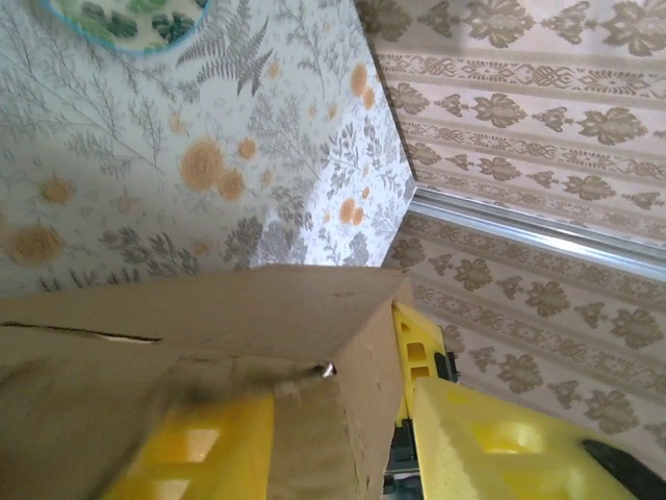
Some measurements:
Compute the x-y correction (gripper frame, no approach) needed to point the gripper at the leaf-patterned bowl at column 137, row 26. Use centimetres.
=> The gripper should go 12.2 centimetres to the left and 8.8 centimetres up.
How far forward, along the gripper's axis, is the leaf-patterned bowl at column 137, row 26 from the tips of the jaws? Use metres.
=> The leaf-patterned bowl at column 137, row 26 is 0.206 metres ahead.
